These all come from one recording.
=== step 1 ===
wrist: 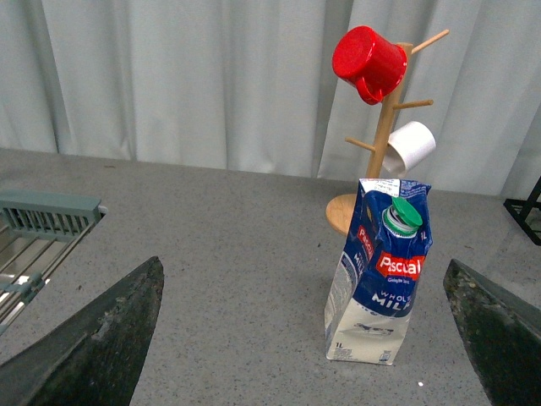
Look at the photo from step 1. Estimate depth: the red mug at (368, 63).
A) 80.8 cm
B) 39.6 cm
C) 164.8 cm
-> B
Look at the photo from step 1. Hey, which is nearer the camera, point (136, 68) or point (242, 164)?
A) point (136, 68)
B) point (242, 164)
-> A
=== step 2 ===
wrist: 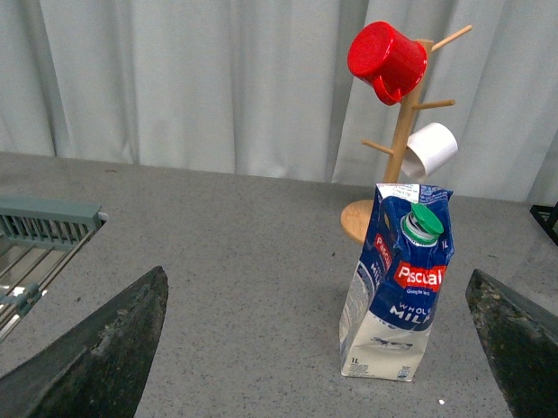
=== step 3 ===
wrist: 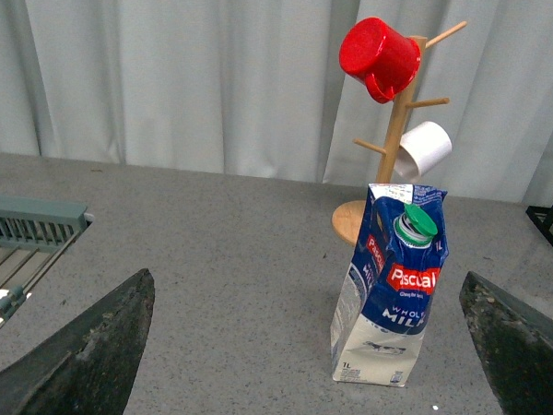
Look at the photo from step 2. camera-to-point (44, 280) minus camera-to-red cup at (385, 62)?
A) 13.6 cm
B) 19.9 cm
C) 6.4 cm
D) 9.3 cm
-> D
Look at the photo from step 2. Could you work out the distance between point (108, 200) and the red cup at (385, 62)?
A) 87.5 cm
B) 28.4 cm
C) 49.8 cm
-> C
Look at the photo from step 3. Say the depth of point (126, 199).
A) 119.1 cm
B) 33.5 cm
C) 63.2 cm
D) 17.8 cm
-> C
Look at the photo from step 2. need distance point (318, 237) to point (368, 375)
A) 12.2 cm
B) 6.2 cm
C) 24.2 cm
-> C
